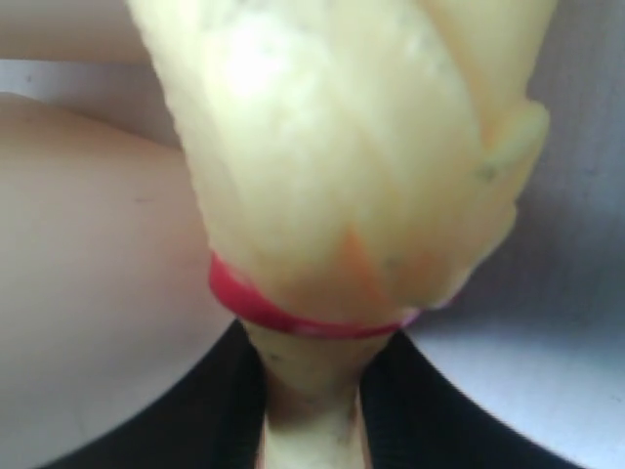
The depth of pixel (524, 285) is 0.107 meters.
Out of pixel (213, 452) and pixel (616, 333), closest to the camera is pixel (213, 452).
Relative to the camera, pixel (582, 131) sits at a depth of 0.096 meters.
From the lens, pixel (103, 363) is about 0.092 meters away.
